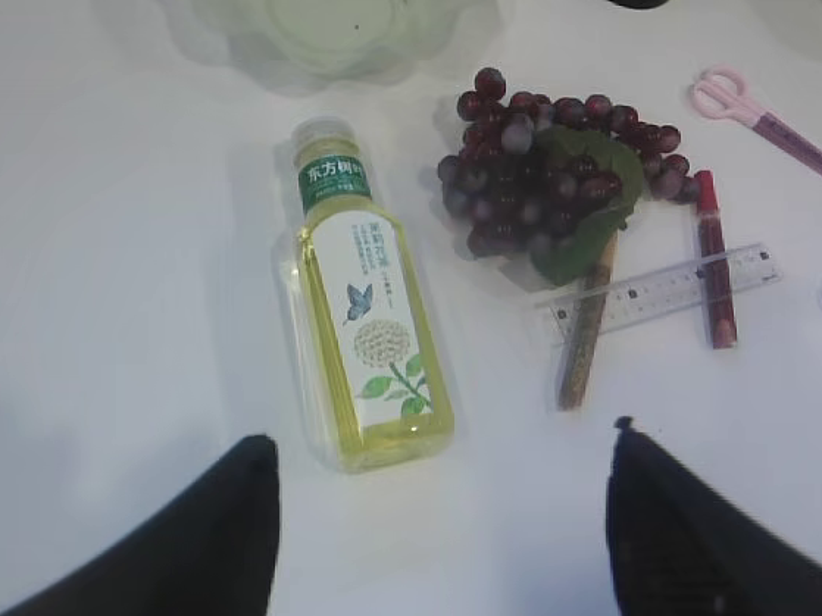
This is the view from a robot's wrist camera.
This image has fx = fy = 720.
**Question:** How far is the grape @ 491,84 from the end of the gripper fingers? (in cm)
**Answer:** 37.3 cm

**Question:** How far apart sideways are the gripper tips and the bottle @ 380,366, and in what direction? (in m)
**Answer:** 0.029 m to the left

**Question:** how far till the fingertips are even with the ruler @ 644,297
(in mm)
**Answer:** 335 mm

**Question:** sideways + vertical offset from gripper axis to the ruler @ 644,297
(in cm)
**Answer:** 13.4 cm to the right, 9.6 cm down

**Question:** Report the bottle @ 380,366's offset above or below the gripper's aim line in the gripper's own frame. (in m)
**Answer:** 0.088 m down

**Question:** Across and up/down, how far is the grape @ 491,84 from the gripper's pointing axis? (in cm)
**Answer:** 3.4 cm to the right, 3.3 cm up

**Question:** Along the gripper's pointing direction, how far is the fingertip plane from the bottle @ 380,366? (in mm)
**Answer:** 218 mm

